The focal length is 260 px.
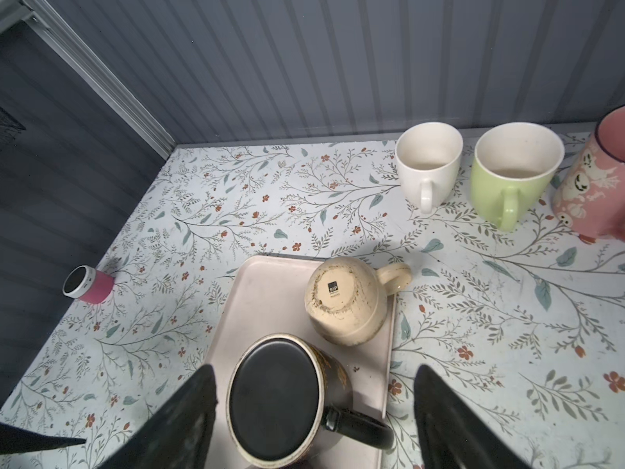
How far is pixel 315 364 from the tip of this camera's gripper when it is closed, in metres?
0.161

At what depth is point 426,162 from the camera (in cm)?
39.2

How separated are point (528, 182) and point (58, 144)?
886 millimetres

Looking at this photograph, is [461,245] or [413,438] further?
[461,245]

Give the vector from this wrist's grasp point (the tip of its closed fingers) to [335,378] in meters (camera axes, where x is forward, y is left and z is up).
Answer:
(0.172, -0.021, -0.086)

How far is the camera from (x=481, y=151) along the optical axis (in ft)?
1.048

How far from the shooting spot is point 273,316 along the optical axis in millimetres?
406

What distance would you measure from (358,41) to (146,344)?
0.590m

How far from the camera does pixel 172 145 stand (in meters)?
0.811

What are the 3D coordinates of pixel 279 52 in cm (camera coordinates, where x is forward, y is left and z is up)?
(46.4, 5.8, 30.2)

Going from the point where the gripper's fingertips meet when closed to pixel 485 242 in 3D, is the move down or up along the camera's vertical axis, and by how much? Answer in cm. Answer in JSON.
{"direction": "up", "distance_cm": 4.0}

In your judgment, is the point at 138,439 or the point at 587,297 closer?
the point at 138,439

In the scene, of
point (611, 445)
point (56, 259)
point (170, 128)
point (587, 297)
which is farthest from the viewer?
point (170, 128)

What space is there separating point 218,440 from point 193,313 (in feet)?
0.618

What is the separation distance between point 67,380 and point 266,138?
0.601 meters

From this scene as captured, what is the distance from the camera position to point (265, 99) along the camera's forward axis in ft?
1.837

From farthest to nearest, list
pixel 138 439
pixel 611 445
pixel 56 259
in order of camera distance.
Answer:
1. pixel 56 259
2. pixel 611 445
3. pixel 138 439

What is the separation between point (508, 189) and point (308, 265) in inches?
10.94

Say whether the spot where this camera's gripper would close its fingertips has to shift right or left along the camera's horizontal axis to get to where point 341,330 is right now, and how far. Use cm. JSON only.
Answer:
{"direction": "right", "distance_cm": 2.9}

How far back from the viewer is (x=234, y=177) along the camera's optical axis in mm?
612

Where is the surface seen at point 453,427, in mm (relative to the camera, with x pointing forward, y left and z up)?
(69, -37, -47)

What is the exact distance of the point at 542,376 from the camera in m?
0.270

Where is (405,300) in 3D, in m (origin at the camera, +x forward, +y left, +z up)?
(0.354, -0.125, -0.083)

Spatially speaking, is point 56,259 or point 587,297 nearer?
point 587,297

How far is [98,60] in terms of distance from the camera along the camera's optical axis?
0.626 m

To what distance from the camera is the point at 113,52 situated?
59.4 cm

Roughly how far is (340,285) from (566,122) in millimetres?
440
